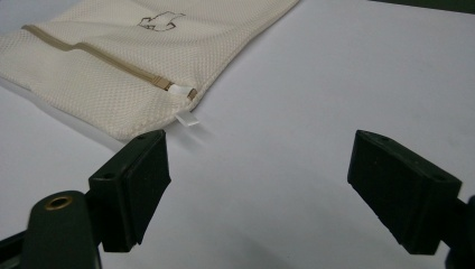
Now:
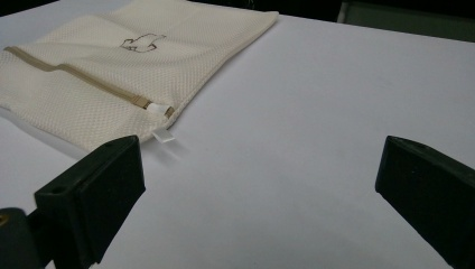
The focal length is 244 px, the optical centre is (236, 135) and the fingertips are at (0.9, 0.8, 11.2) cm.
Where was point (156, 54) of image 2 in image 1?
[175, 33]
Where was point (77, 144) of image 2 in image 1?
[98, 126]
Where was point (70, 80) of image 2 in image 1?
[88, 59]
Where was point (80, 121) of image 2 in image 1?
[100, 102]
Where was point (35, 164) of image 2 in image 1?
[56, 145]
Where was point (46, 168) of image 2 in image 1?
[67, 150]
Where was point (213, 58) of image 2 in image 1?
[236, 38]
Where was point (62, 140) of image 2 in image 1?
[82, 121]
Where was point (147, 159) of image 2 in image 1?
[171, 144]
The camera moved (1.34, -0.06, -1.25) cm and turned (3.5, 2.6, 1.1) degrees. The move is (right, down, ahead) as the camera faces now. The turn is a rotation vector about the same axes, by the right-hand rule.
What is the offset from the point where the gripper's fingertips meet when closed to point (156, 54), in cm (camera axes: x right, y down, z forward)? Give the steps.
In image 1: (175, 33)
Lens distortion: small
Corrected for the turn = (175, 33) rotated by (-3.5, -2.6, -1.1) degrees = (163, 50)
Parallax in x = 163 - 156 = 7 px, too small to triangulate
Estimated depth ≈ 32.0 cm
Right of the camera = (x - centre x) * depth / focal length = (156 - 236) * 32.0 / 244 = -10.5 cm
Down from the camera = (y - centre y) * depth / focal length = (54 - 135) * 32.0 / 244 = -10.6 cm
From the fingertips = (right, down, depth) - fingertips = (-10.5, -10.6, 32.0) - (0.9, 0.8, 11.2) = (-11.4, -11.4, 20.8) cm
Between the fingers? no
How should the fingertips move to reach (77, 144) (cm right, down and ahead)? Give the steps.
In image 1: (98, 126)
Lens distortion: small
Corrected for the turn = (98, 126) rotated by (-3.5, -2.6, -1.1) degrees = (83, 144)
Parallax in x = 83 - 77 = 6 px, too small to triangulate
Estimated depth ≈ 20.1 cm
Right of the camera = (x - centre x) * depth / focal length = (77 - 236) * 20.1 / 244 = -13.1 cm
Down from the camera = (y - centre y) * depth / focal length = (144 - 135) * 20.1 / 244 = 0.7 cm
From the fingertips = (right, down, depth) - fingertips = (-13.1, 0.7, 20.1) - (0.9, 0.8, 11.2) = (-14.0, -0.1, 8.9) cm
Between the fingers? no
